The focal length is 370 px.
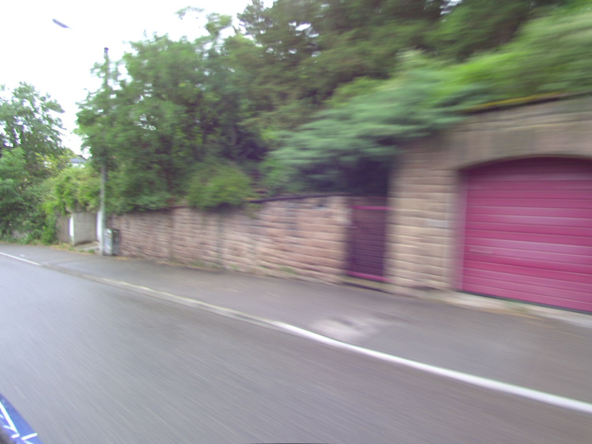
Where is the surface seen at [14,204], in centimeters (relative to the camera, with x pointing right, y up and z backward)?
(-2112, 126, -2741)

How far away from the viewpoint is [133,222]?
563 inches

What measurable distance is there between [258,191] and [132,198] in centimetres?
555

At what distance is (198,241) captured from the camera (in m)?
11.1

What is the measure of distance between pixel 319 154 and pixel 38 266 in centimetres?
1136

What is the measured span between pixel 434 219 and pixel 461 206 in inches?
25.0

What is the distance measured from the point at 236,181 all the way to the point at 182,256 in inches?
131

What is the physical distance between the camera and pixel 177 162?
13493mm

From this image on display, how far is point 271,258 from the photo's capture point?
353 inches

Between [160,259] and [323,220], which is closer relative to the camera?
[323,220]

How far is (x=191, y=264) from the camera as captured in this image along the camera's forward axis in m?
11.2

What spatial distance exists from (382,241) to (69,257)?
13.2 metres

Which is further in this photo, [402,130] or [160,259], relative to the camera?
[160,259]

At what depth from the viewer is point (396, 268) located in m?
7.98

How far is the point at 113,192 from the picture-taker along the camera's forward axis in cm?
1540

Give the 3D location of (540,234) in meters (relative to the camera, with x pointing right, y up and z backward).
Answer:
(3.81, -0.18, -5.80)

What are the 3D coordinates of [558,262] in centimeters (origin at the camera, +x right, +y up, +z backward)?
(398, -60, -565)

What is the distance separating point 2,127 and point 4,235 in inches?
340

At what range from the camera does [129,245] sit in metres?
14.4

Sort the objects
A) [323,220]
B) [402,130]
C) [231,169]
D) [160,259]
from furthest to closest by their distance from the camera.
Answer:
[160,259]
[231,169]
[323,220]
[402,130]

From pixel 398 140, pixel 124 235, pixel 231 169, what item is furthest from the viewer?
pixel 124 235

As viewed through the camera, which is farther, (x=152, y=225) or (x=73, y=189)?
(x=73, y=189)

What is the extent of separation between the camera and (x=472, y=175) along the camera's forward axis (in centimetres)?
638
